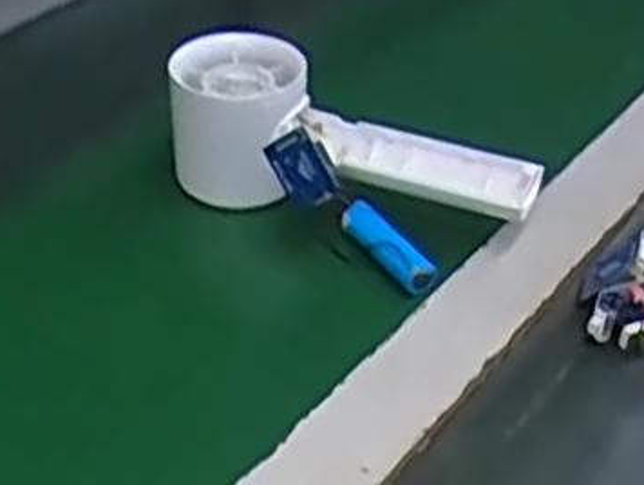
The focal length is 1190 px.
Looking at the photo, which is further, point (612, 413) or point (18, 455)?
point (18, 455)

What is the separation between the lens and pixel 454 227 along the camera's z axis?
47.8 cm

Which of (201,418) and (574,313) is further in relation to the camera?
(201,418)

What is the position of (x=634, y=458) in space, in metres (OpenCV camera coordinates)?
(0.104, 0.072, 0.395)

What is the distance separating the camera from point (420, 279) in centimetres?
46.4

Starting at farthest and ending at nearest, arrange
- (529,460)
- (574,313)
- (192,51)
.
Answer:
(192,51)
(574,313)
(529,460)

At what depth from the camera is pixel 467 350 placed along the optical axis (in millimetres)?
442

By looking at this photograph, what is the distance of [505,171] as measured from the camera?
48.6 centimetres

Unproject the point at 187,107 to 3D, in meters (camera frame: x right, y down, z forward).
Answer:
(-0.056, -0.056, 0.502)

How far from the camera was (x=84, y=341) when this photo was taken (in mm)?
542

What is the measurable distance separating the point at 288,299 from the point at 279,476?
0.139m

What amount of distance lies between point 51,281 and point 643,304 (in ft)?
0.878

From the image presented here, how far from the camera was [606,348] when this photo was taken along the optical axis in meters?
0.437

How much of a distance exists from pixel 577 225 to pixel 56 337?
0.783 ft

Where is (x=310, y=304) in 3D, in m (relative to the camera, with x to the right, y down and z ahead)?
(-0.005, 0.026, 0.503)

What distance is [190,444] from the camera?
0.533 meters

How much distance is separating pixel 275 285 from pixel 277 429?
6.6 cm

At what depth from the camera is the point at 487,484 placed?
0.380 meters

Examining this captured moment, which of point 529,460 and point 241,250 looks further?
point 241,250

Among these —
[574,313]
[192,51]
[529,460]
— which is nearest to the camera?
[529,460]

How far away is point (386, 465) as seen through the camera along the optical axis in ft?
1.263

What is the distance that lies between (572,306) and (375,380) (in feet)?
0.296

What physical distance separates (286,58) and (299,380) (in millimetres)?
137
